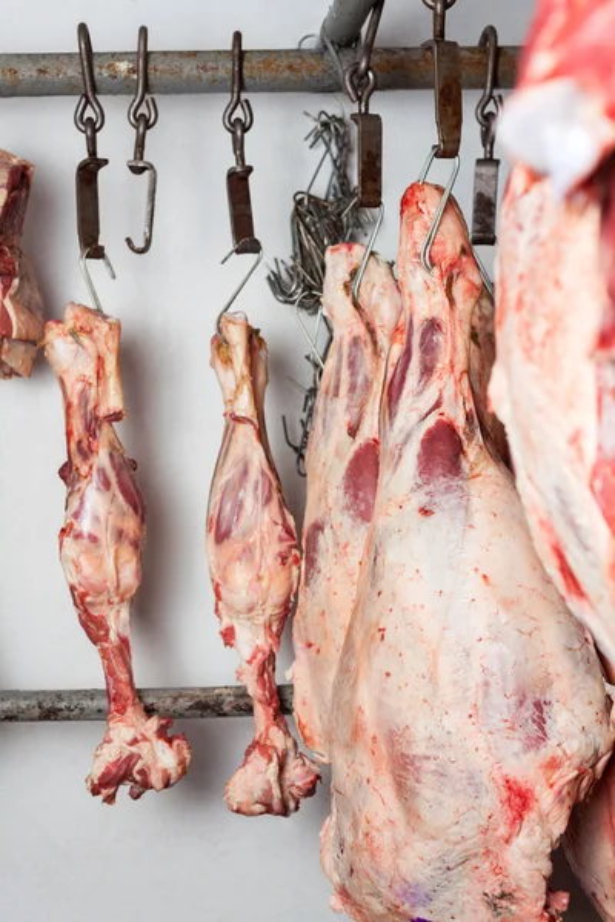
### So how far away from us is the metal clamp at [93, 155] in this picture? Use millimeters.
1777 mm.

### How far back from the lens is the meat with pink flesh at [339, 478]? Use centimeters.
170.9 cm.

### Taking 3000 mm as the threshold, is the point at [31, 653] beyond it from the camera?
No.

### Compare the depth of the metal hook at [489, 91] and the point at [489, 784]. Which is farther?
The metal hook at [489, 91].

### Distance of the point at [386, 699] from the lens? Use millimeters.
1525 mm.

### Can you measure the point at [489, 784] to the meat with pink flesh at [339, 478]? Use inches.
13.5 in.

